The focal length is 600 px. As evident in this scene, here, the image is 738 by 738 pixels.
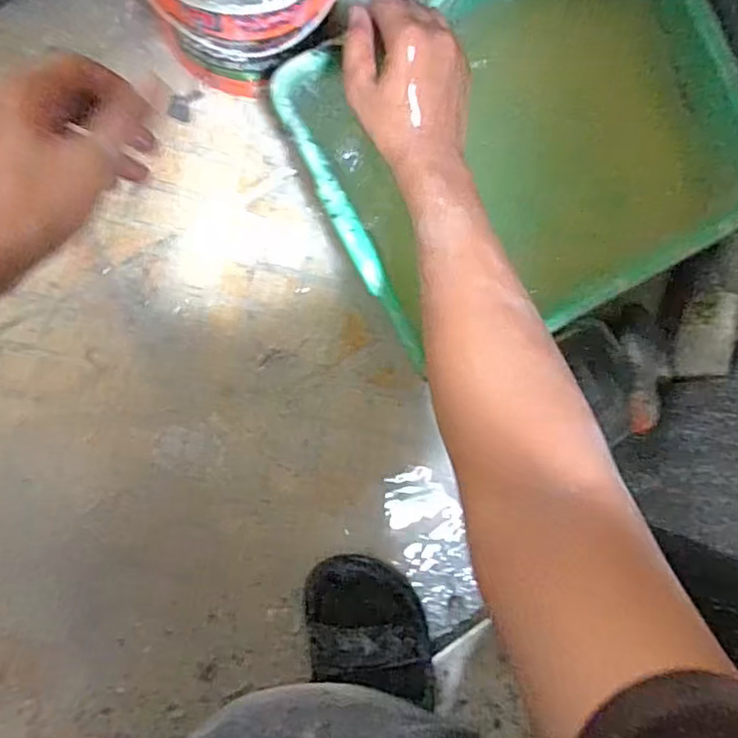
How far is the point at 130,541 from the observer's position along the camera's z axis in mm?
612

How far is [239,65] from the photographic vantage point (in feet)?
1.76

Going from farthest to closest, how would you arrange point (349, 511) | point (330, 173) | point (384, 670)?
point (349, 511), point (384, 670), point (330, 173)

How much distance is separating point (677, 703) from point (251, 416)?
1.545 ft

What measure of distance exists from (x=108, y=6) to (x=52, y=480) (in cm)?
48.3

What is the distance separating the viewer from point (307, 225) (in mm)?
618

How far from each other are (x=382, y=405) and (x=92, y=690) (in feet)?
1.34

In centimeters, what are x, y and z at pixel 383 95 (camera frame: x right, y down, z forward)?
(1.0, -19.8, 42.7)

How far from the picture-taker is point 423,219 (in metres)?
0.42

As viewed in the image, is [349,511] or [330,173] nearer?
[330,173]

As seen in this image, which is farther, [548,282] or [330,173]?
[548,282]

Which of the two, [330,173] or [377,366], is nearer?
[330,173]

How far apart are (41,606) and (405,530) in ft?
1.24

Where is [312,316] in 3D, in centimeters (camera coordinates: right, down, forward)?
(-6.0, -5.6, 62.4)

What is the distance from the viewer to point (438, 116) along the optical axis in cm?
42.7

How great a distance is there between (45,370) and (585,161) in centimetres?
60.3

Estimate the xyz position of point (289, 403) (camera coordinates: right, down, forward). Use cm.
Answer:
(-8.3, 3.5, 62.4)

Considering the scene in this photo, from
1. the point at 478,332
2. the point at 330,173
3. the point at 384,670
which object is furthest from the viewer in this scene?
the point at 384,670

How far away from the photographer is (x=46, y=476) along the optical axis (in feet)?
1.98

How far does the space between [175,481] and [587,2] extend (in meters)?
0.62

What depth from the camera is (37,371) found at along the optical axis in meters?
0.59

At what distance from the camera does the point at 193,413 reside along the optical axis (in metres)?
0.61

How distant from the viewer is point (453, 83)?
43.0 centimetres
